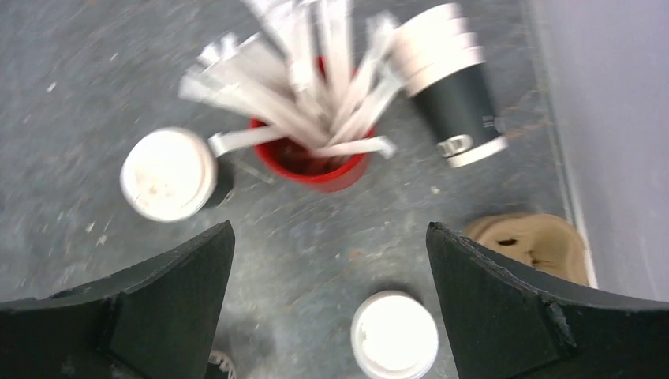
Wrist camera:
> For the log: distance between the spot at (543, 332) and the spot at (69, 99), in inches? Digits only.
23.2
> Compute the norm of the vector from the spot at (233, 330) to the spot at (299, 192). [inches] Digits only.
7.6
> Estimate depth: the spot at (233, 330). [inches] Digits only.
16.8
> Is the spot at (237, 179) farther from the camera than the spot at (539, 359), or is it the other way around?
spot at (237, 179)
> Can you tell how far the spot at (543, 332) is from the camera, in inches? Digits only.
2.6
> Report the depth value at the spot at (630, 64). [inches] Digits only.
13.3
